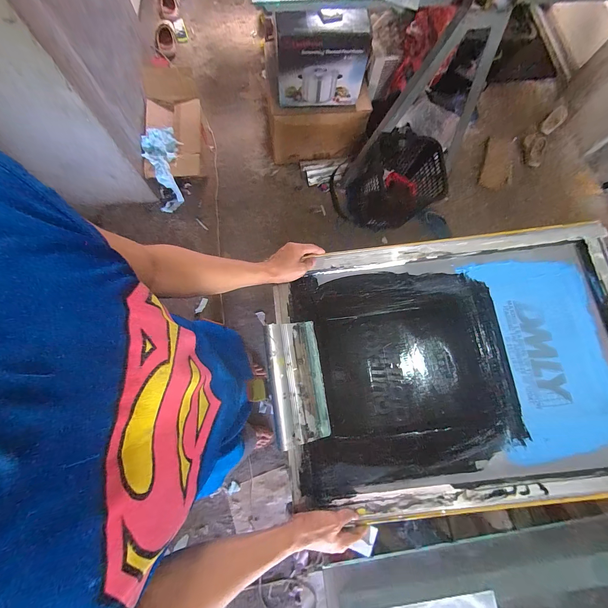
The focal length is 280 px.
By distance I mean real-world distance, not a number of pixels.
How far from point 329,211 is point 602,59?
190.0cm

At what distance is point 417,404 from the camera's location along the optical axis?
1.878ft

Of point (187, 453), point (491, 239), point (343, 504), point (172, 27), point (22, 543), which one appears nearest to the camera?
point (22, 543)

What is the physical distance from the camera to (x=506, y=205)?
175.1 centimetres

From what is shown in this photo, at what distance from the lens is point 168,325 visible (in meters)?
0.299

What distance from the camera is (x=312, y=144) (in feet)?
5.316

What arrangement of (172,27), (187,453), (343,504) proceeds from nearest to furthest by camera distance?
(187,453)
(343,504)
(172,27)

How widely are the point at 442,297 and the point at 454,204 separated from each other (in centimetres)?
146.3

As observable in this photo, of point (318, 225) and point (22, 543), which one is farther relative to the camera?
point (318, 225)

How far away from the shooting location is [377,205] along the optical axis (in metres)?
1.598

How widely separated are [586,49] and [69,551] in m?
3.031

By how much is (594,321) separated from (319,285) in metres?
0.580

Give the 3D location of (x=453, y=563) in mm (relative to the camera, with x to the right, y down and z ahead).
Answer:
(287, 499, 529)

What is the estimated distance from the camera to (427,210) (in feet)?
5.081

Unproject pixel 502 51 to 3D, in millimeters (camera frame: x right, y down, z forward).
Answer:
(1193, -1520, 1656)

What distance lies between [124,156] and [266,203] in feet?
2.413

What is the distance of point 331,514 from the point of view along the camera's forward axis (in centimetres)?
46.6

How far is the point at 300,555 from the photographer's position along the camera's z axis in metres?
1.266

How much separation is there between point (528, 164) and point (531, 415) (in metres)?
1.934

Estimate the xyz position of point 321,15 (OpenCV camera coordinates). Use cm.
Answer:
(7.4, -120.1, 114.7)

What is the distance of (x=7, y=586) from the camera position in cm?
15.5

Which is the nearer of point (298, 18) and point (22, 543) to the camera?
point (22, 543)

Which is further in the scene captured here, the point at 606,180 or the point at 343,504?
the point at 606,180
